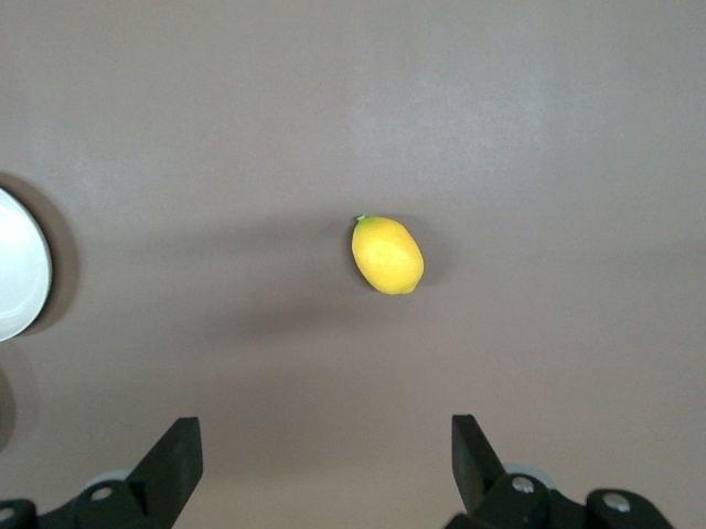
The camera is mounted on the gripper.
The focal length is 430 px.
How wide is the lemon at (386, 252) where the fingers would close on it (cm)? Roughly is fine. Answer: 7 cm
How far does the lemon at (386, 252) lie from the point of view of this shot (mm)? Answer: 418 mm
